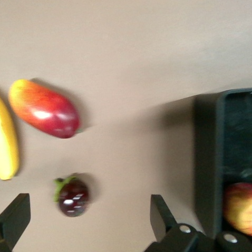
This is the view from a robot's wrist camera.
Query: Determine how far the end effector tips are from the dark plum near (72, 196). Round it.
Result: approx. 7in
